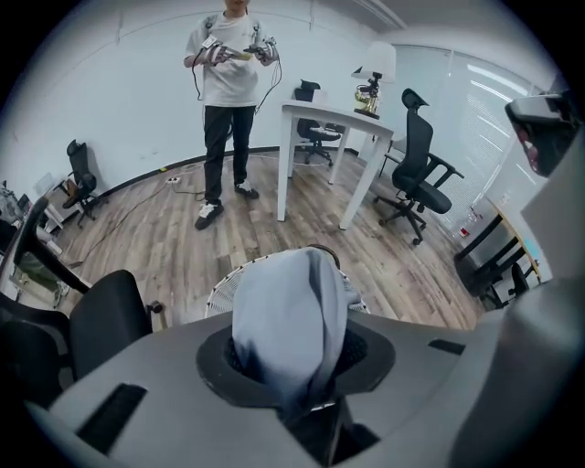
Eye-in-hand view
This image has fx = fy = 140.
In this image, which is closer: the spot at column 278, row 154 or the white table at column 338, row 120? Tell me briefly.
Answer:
the white table at column 338, row 120
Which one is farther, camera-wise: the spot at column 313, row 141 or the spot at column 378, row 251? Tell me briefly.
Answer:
I think the spot at column 313, row 141.
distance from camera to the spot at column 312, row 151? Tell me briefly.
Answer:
Approximately 6.6 feet.
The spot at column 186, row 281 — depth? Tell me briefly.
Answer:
Close to 2.3 feet.
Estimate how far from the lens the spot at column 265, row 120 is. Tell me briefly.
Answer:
5.8 feet, roughly.
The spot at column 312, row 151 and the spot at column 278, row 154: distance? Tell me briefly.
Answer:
That's roughly 1.9 feet.
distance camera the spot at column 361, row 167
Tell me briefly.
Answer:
Roughly 7.2 feet from the viewpoint.
